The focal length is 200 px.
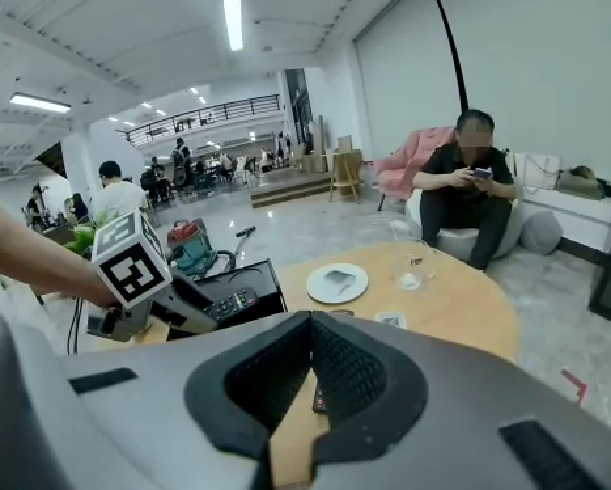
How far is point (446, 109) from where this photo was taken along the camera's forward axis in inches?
56.92

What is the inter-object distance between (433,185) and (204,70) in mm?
4232

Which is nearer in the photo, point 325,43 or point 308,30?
point 308,30

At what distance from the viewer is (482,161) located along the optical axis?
0.785 metres

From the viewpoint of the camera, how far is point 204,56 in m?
2.229

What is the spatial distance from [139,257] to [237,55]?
13.701ft

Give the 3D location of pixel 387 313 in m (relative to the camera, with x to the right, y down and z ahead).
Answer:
(0.153, 0.132, 0.353)

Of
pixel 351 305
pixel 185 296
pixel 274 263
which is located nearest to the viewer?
pixel 185 296

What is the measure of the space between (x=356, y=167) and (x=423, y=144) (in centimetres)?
110.2

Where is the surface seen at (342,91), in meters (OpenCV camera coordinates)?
(0.639, -2.660, 2.791)

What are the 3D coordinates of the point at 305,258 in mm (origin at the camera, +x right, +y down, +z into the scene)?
(0, 109, 1556)

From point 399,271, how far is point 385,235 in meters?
1.241

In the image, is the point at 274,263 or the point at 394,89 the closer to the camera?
the point at 274,263

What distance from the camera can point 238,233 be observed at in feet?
7.551

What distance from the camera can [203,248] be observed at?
5.337 feet

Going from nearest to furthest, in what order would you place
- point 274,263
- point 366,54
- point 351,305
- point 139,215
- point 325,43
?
point 139,215 < point 351,305 < point 274,263 < point 366,54 < point 325,43

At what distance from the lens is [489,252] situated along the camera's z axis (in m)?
0.784

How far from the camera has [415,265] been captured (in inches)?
19.30

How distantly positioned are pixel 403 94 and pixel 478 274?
255.7 centimetres

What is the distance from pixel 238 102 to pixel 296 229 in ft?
14.072

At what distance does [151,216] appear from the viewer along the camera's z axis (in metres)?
3.544

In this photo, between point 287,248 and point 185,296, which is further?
point 287,248

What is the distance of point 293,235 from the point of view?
203.5cm
